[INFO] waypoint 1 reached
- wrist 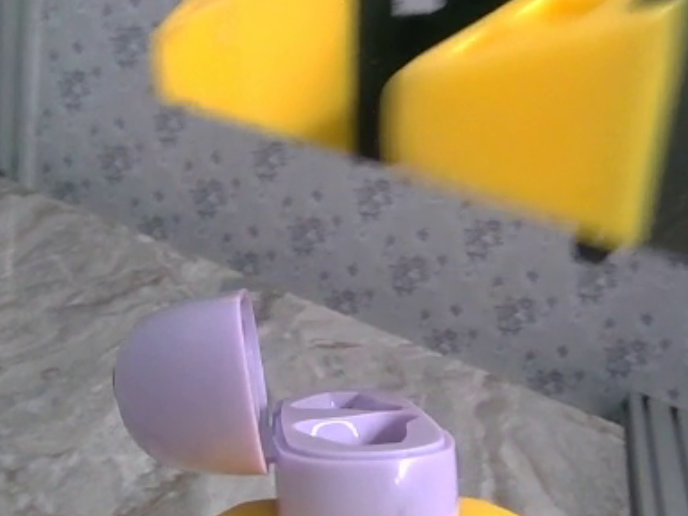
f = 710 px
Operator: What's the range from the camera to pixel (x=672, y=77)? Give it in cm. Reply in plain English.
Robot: Seen from the camera, pixel (x=672, y=77) lies at a depth of 9.5 cm.
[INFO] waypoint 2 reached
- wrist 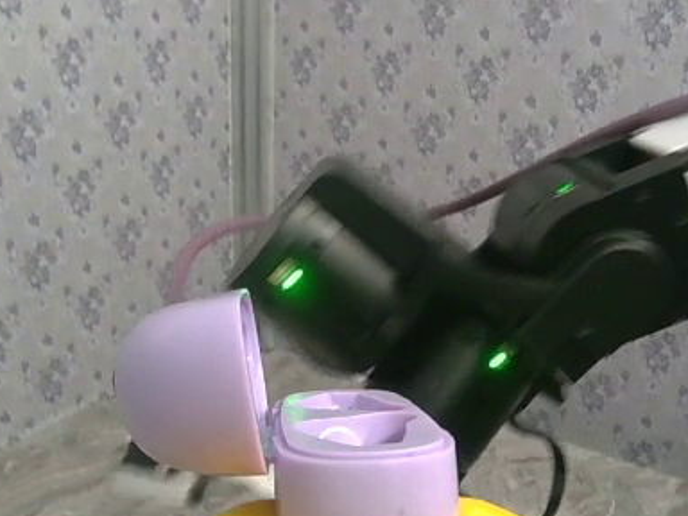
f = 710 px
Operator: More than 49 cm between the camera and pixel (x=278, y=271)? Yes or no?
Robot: No
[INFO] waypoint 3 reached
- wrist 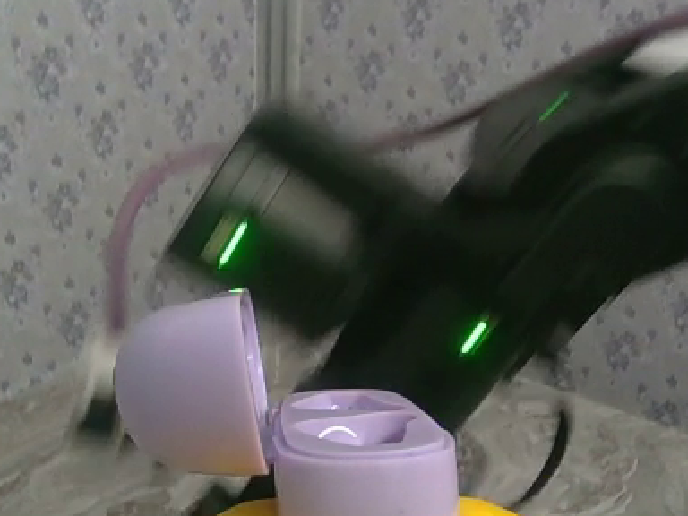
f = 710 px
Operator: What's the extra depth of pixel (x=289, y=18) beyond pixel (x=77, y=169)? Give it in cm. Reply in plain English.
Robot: Along the optical axis, pixel (x=289, y=18) is offset behind pixel (x=77, y=169) by 16.6 cm.
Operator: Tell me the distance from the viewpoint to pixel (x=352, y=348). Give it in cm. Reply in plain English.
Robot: In this image, the depth of pixel (x=352, y=348) is roughly 24.6 cm.
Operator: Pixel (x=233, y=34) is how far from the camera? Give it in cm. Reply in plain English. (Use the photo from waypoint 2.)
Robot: Relative to the camera, pixel (x=233, y=34) sits at a depth of 89.3 cm.
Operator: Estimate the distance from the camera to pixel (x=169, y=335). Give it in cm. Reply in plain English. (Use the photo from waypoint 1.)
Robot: The depth of pixel (x=169, y=335) is 7.7 cm.
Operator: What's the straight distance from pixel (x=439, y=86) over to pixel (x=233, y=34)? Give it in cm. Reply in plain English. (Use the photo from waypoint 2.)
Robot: Measured point to point, pixel (x=439, y=86) and pixel (x=233, y=34) are 27.8 cm apart.
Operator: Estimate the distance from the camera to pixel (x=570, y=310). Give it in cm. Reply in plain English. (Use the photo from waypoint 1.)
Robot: The depth at pixel (x=570, y=310) is 69.2 cm.
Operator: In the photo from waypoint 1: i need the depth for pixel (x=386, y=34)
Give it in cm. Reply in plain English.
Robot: Pixel (x=386, y=34) lies at roughly 19.5 cm from the camera.
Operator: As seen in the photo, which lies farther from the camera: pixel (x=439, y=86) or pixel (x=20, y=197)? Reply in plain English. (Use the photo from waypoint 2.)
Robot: Comparing pixel (x=439, y=86) with pixel (x=20, y=197), the object at greater depth is pixel (x=439, y=86).
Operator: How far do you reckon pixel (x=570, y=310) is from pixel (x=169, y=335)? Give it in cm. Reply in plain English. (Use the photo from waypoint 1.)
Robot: As the crow flies, pixel (x=570, y=310) to pixel (x=169, y=335) is 66.3 cm.
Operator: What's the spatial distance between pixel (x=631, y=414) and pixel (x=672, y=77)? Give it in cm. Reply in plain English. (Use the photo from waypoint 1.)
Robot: The distance from pixel (x=631, y=414) to pixel (x=672, y=77) is 63.9 cm.
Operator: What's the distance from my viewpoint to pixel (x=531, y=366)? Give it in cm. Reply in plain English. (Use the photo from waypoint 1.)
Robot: The depth of pixel (x=531, y=366) is 72.5 cm.
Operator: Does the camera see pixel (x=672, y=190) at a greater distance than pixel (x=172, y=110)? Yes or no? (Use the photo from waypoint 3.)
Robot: No
